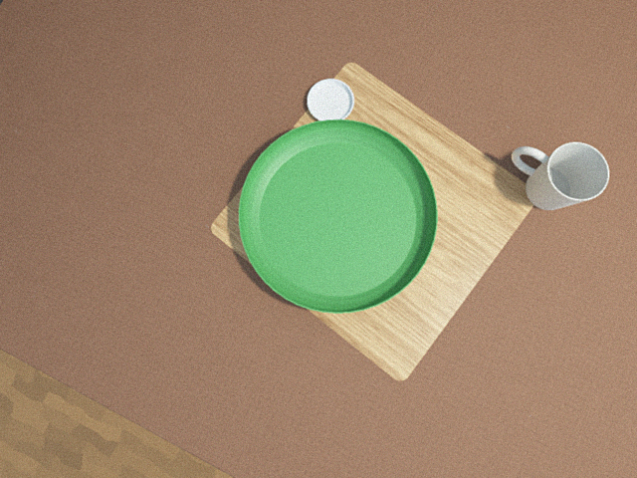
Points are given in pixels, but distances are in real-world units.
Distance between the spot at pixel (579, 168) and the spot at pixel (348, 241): 32.0 cm
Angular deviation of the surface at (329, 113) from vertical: 90°
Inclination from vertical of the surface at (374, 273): 90°
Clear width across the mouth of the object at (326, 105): 6.4 cm
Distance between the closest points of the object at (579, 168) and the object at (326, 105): 22.5 cm
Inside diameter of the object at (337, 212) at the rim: 25.9 cm
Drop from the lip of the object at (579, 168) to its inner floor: 7.6 cm
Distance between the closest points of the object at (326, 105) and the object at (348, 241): 1.3 cm
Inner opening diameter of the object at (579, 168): 7.2 cm
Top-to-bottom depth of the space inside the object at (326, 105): 0.8 cm
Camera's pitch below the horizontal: 80°
